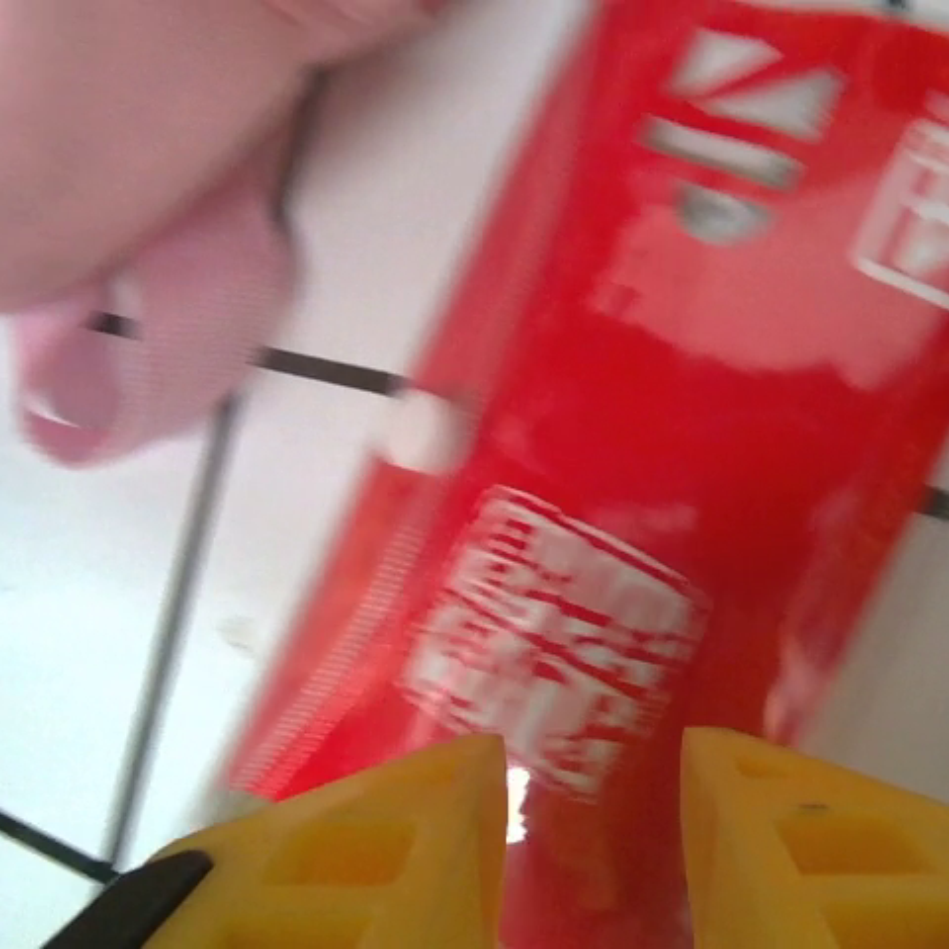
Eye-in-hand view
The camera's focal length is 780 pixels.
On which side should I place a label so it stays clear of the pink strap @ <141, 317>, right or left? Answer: right
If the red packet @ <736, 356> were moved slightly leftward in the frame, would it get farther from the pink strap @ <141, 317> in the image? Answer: no
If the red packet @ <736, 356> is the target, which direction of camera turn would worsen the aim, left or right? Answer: left
